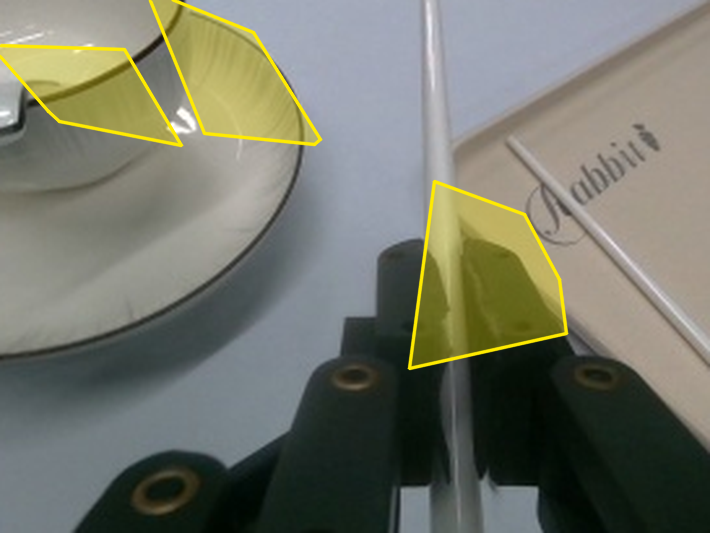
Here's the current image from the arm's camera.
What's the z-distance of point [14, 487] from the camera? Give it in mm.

181 millimetres

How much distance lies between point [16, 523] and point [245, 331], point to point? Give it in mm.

88 millimetres

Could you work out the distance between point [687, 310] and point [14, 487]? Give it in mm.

249 millimetres

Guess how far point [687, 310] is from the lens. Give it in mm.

222 millimetres

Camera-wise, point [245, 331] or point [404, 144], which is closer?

point [245, 331]

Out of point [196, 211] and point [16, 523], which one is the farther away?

point [196, 211]

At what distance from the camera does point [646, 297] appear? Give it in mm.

226 millimetres

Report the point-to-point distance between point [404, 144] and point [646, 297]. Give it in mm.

127 millimetres

